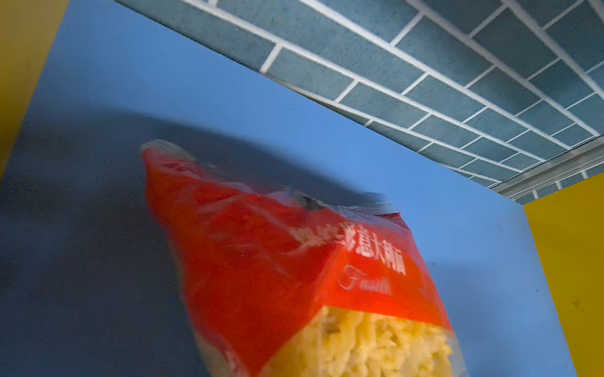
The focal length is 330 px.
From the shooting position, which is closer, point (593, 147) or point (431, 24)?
point (431, 24)

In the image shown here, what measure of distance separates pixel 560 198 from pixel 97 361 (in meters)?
0.478

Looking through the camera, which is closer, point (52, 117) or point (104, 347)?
point (104, 347)

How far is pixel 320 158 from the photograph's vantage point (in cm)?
24.3

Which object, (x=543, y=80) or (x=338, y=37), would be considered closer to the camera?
(x=338, y=37)

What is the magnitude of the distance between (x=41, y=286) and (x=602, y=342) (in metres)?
0.471

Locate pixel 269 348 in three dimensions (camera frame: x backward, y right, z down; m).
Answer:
(-0.088, -0.009, 0.041)

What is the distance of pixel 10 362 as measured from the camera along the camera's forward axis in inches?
4.45

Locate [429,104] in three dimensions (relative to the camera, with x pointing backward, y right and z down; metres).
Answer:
(-0.408, 0.155, -0.092)

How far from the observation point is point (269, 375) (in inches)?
3.29

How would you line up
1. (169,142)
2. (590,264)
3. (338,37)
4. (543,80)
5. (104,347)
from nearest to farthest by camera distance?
(104,347) < (169,142) < (338,37) < (590,264) < (543,80)

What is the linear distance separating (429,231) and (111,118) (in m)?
0.244

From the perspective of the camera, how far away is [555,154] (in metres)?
0.589

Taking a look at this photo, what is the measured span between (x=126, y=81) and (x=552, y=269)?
0.460 meters

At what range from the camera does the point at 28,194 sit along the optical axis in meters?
0.137

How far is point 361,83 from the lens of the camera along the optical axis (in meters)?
0.359

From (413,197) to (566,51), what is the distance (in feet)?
0.805

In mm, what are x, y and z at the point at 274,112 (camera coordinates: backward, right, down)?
(-236, -19, -48)

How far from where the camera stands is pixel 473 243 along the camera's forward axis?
319mm

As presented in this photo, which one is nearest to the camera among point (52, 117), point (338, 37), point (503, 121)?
point (52, 117)

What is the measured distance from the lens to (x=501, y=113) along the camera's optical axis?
0.449 meters

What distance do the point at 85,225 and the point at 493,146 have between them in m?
0.557

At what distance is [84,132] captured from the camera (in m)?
0.161
